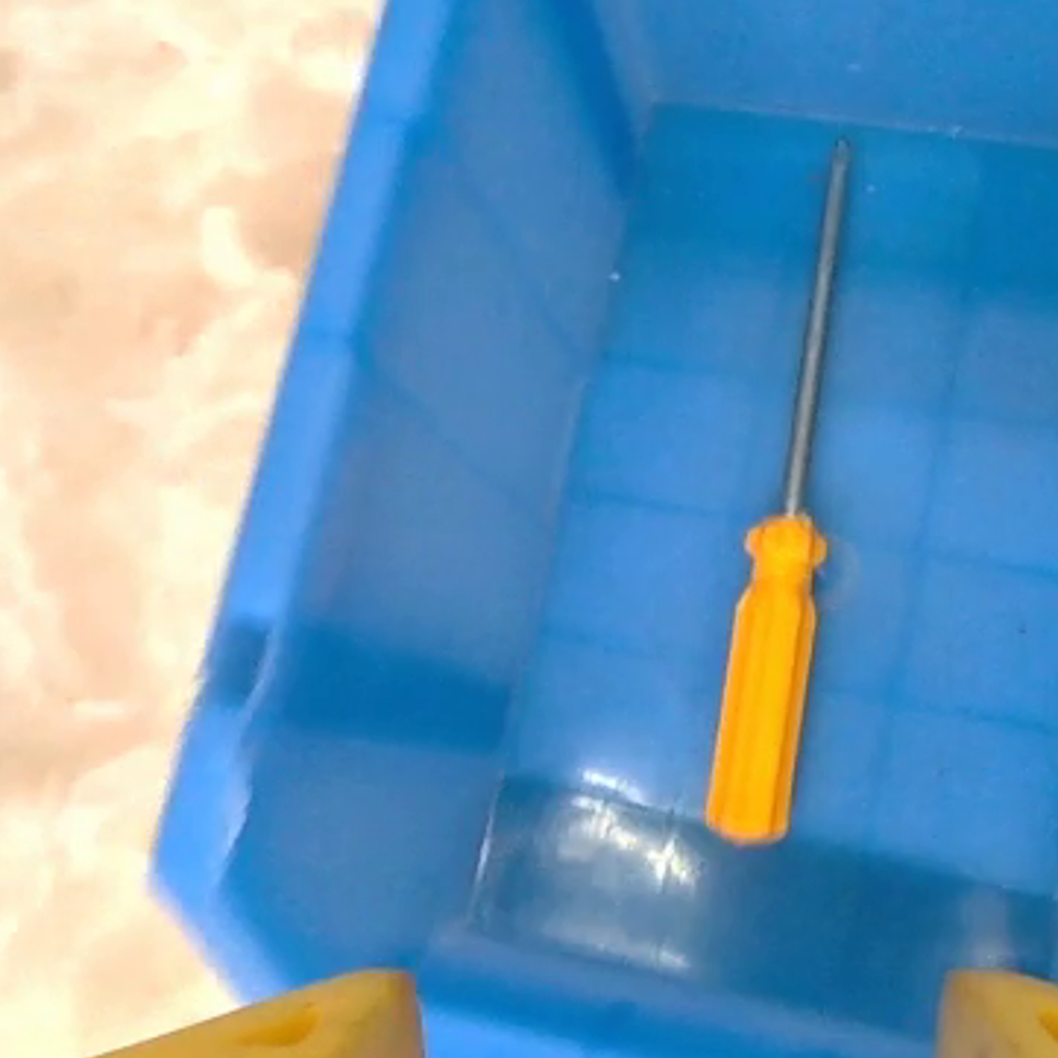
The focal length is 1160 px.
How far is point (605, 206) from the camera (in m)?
0.265
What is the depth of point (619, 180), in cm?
27.2
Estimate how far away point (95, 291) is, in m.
0.303
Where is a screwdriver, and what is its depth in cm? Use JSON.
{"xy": [775, 622], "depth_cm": 24.5}
